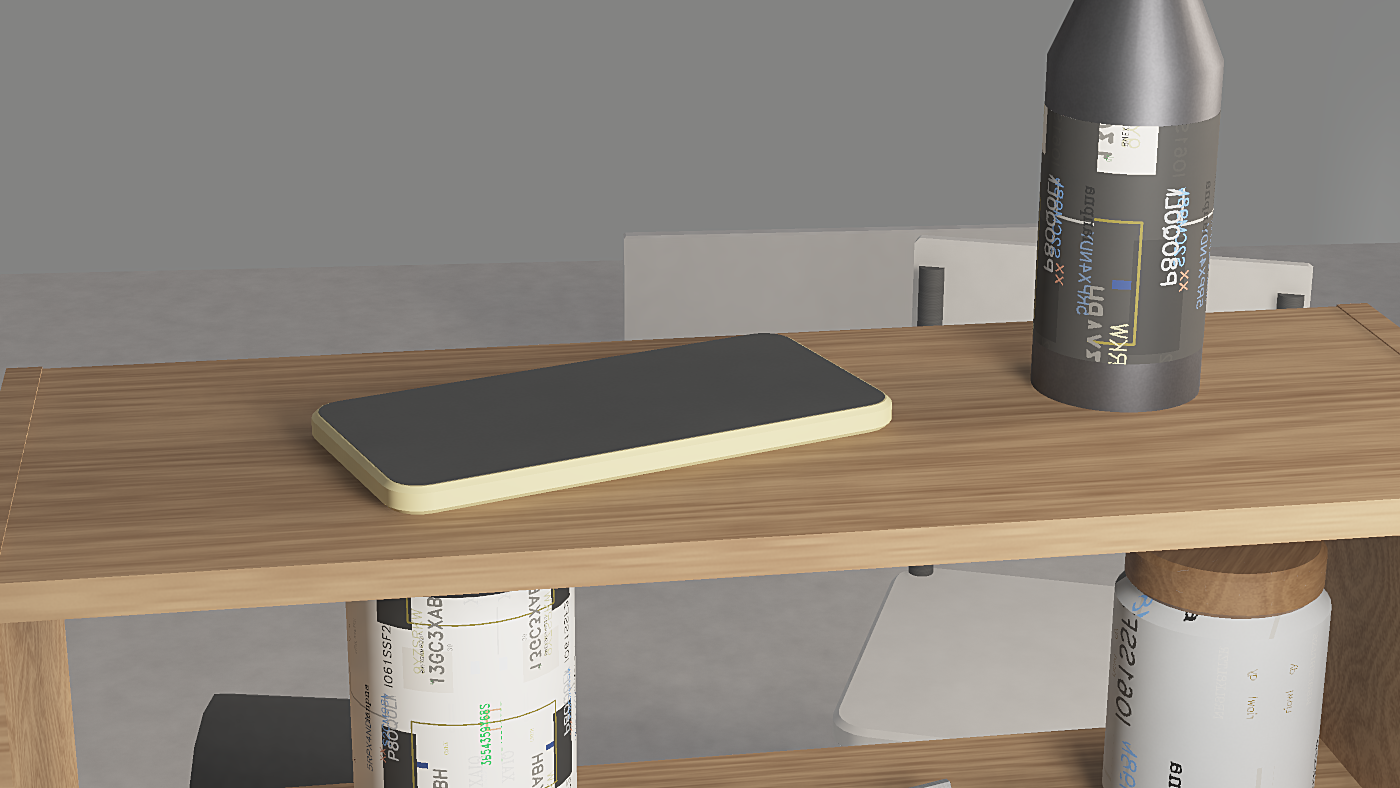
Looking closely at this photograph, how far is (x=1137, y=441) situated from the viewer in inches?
28.91

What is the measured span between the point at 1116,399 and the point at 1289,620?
0.317ft

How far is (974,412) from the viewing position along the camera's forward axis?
756 mm

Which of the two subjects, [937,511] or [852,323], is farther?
[852,323]

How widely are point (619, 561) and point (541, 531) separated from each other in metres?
0.023

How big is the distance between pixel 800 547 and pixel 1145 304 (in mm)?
144

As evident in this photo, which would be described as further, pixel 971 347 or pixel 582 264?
pixel 582 264

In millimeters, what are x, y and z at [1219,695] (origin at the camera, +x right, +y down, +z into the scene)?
(160, 93, 792)

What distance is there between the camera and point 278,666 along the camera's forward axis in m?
3.714

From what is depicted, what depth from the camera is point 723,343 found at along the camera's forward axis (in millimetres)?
789

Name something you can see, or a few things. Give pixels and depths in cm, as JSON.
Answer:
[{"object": "jar", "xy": [1217, 667], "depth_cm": 78.9}]

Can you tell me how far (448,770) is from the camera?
0.729 metres

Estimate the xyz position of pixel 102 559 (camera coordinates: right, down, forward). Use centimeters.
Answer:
(-15.1, 4.2, 65.2)

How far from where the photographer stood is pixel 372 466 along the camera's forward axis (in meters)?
0.691

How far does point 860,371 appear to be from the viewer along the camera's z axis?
79.0 centimetres

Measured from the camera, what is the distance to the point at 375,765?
739mm

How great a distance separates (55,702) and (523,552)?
0.198 m

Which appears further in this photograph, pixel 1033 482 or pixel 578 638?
pixel 578 638
